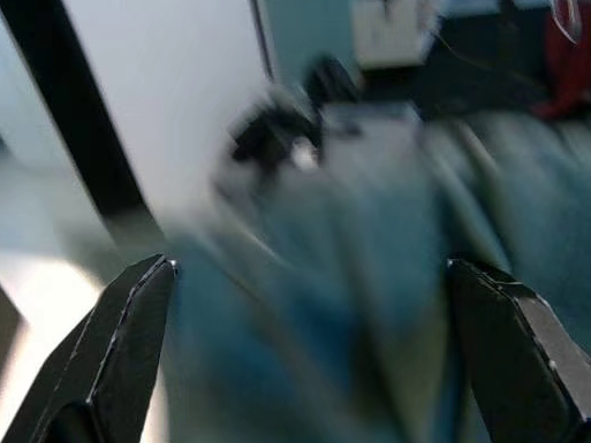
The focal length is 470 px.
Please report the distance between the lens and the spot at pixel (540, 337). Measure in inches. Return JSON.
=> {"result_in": 3.1}
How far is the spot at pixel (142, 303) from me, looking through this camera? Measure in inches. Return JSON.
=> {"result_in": 3.5}
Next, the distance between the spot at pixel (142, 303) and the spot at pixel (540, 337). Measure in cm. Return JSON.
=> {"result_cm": 7.0}
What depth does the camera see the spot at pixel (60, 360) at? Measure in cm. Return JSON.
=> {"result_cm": 7.3}
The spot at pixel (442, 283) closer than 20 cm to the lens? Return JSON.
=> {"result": true}
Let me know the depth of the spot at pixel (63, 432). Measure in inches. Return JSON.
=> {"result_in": 2.5}
